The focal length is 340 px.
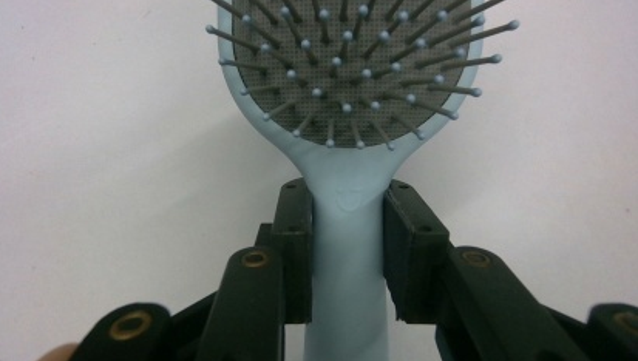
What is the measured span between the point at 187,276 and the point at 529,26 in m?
0.22

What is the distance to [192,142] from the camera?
170mm

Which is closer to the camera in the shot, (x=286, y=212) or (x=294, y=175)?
(x=286, y=212)

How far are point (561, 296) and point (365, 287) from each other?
10.9 cm

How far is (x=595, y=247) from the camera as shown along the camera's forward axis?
5.95 inches

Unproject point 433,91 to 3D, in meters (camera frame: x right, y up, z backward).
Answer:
(0.028, 0.022, -0.082)

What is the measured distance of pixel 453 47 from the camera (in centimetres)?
7.9

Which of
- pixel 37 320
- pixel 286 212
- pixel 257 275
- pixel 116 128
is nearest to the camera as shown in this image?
pixel 257 275

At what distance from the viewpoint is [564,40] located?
0.602 feet

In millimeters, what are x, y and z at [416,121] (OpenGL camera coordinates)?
(24, 15, -84)

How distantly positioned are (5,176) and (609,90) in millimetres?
312

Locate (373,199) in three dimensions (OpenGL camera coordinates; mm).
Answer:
(15, -5, -93)

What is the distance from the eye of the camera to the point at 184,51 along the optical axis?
0.19 m

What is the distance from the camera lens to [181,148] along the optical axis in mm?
170

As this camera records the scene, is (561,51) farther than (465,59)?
Yes

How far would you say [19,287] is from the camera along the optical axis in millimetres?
151

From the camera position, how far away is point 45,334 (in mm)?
145

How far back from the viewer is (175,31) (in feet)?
0.63

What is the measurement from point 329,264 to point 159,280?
98 mm

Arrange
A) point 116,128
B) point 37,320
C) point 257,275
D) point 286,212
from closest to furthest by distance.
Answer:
point 257,275, point 286,212, point 37,320, point 116,128

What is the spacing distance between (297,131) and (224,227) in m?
0.09

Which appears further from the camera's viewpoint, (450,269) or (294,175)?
(294,175)

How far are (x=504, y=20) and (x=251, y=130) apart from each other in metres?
0.15
